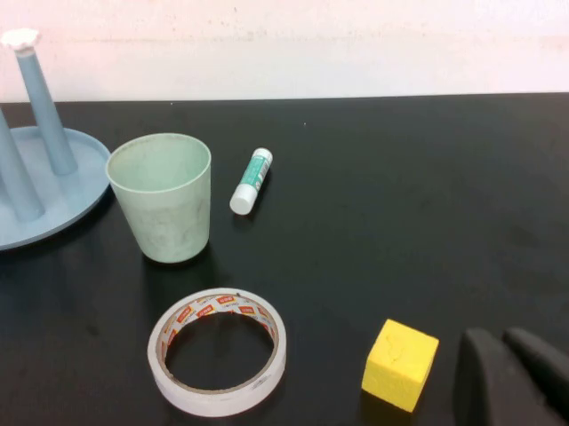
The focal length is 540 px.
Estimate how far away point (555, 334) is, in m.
0.40
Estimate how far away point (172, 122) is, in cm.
62.6
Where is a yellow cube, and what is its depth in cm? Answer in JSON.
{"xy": [400, 364], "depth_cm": 33.5}
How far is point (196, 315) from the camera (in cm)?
40.3
